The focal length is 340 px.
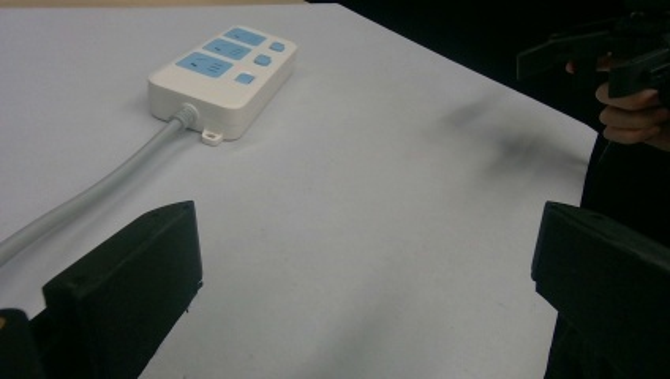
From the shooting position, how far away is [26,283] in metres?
0.147

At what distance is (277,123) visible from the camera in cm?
29.0

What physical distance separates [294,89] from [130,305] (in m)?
0.307

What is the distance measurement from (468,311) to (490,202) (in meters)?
0.122

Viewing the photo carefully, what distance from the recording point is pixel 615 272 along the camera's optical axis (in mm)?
65

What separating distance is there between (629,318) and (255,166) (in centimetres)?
21.6

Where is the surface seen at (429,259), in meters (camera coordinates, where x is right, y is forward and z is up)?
(0.061, 0.222, -0.045)

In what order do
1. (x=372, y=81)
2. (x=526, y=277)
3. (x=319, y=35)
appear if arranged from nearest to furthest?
(x=526, y=277), (x=372, y=81), (x=319, y=35)

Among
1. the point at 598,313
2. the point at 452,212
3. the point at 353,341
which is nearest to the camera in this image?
the point at 598,313

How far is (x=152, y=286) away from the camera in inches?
2.70

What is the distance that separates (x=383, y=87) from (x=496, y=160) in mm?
153

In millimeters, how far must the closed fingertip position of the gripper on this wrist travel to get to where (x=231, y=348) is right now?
91

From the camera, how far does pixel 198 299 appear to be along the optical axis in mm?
162

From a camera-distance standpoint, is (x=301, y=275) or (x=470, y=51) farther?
(x=470, y=51)

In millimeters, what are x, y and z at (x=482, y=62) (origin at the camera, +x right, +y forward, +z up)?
(269, 622, 233)

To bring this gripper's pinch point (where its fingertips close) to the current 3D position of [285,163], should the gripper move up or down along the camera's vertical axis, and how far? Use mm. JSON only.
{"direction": "up", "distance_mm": 27}

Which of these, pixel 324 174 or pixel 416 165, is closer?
pixel 324 174

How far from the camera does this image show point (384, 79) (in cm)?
42.7

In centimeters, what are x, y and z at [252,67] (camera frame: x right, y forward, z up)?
(-7.1, 29.1, 10.5)

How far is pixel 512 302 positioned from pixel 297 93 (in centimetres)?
25.4

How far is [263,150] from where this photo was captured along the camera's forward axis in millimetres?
259

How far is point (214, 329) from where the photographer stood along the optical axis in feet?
0.505

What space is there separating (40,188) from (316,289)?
0.158 meters

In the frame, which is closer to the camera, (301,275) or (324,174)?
(301,275)

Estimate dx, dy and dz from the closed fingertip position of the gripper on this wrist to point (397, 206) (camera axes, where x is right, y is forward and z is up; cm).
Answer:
(3.6, 14.0, -0.5)

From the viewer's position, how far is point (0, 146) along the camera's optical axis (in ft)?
0.646

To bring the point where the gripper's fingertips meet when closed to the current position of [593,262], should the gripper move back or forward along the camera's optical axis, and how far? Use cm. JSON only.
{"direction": "back", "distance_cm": 4.4}
